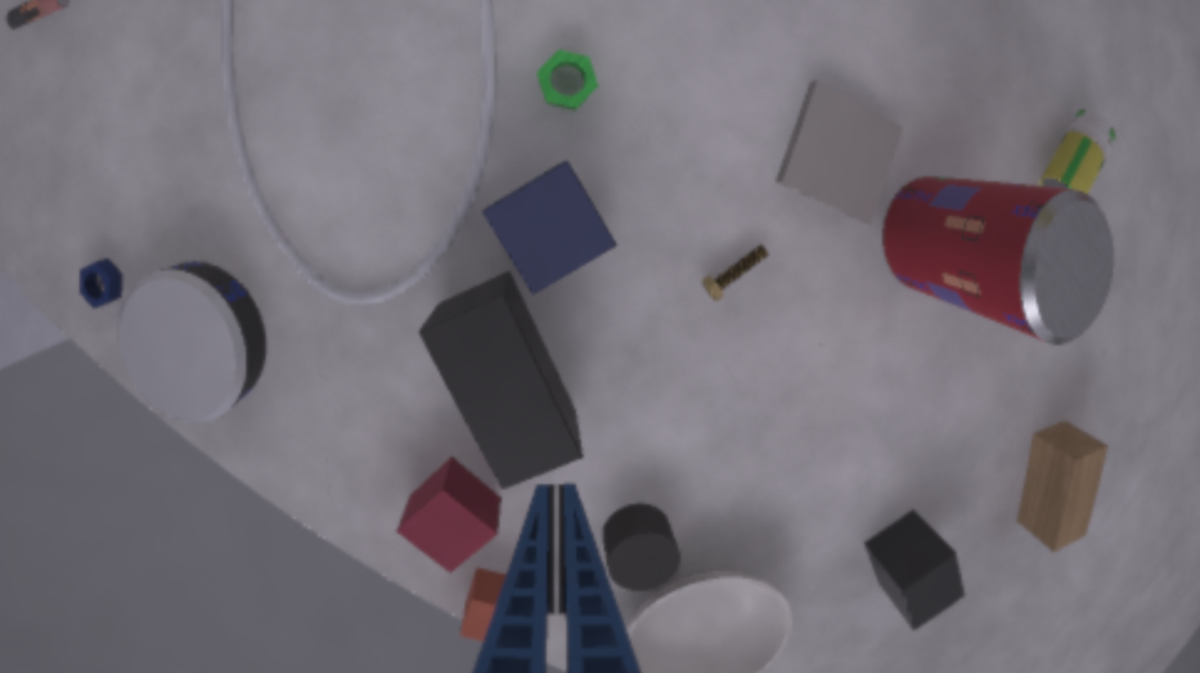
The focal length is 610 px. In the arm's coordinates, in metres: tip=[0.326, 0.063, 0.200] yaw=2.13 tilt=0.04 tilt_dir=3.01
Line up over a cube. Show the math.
Cube: pixel (550, 227)
Going straight down, the gripper lands at: (547, 342)
Offset right in the picture ≈ 0.002 m
Offset up in the picture ≈ 0.064 m
Picture right, in the arm's axes = (cos(yaw), sin(yaw)) = (cos(2.13), sin(2.13)) = (-0.531, 0.848)
Picture up, in the arm's axes = (-sin(yaw), cos(yaw)) = (-0.848, -0.531)
Move = offset right * picture right + offset up * picture up = 0.002 * (-0.531, 0.848) + 0.064 * (-0.848, -0.531) = (-0.055, -0.032) m
New position = tip + move = (0.326, 0.063) + (-0.055, -0.032) = (0.271, 0.031) m
Distance to move = sqrt((-0.055)^2 + (-0.032)^2) = 0.064 m
Lined up before moving (within 0.02 m)? 0.064 >= 0.02, so no
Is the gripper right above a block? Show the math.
Block: pixel (503, 381)
Going straight down, the gripper lands at: (547, 342)
Offset right in the picture ≈ -0.019 m
Offset up in the picture ≈ 0.000 m
Picture right, in the arm's axes = (cos(yaw), sin(yaw)) = (cos(2.13), sin(2.13)) = (-0.531, 0.848)
Picture up, in the arm's axes = (-sin(yaw), cos(yaw)) = (-0.848, -0.531)
Move = offset right * picture right + offset up * picture up = -0.019 * (-0.531, 0.848) + 0.000 * (-0.848, -0.531) = (0.010, -0.016) m
New position = tip + move = (0.326, 0.063) + (0.010, -0.016) = (0.336, 0.047) m
Distance to move = sqrt(0.010^2 + (-0.016)^2) = 0.019 m
Lined up (within 0.02 m)? 0.019 < 0.02, so yes
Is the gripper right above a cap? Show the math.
Cap: pixel (639, 547)
Going straight down, the gripper lands at: (547, 342)
Offset right in the picture ≈ 0.049 m
Offset up in the picture ≈ -0.107 m
Picture right, in the arm's axes = (cos(yaw), sin(yaw)) = (cos(2.13), sin(2.13)) = (-0.531, 0.848)
Picture up, in the arm's axes = (-sin(yaw), cos(yaw)) = (-0.848, -0.531)
Move = offset right * picture right + offset up * picture up = 0.049 * (-0.531, 0.848) + (-0.107) * (-0.848, -0.531) = (0.065, 0.098) m
New position = tip + move = (0.326, 0.063) + (0.065, 0.098) = (0.391, 0.161) m
Distance to move = sqrt(0.065^2 + 0.098^2) = 0.118 m
Lined up (within 0.02 m)? 0.118 >= 0.02, so no
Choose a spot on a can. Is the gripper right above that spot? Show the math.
Can: pixel (192, 341)
Going straight down, the gripper lands at: (547, 342)
Offset right in the picture ≈ -0.180 m
Offset up in the picture ≈ 0.011 m
Picture right, in the arm's axes = (cos(yaw), sin(yaw)) = (cos(2.13), sin(2.13)) = (-0.531, 0.848)
Picture up, in the arm's axes = (-sin(yaw), cos(yaw)) = (-0.848, -0.531)
Move = offset right * picture right + offset up * picture up = -0.180 * (-0.531, 0.848) + 0.011 * (-0.848, -0.531) = (0.086, -0.158) m
New position = tip + move = (0.326, 0.063) + (0.086, -0.158) = (0.412, -0.095) m
Distance to move = sqrt(0.086^2 + (-0.158)^2) = 0.180 m
Lined up (within 0.02 m)? 0.180 >= 0.02, so no
